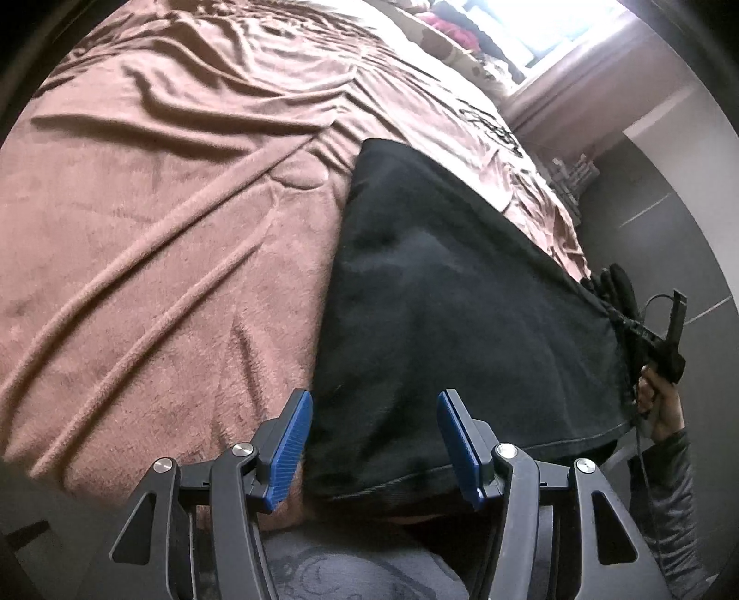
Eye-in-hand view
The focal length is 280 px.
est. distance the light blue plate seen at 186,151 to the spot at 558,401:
can't see any light blue plate
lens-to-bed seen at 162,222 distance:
114 millimetres
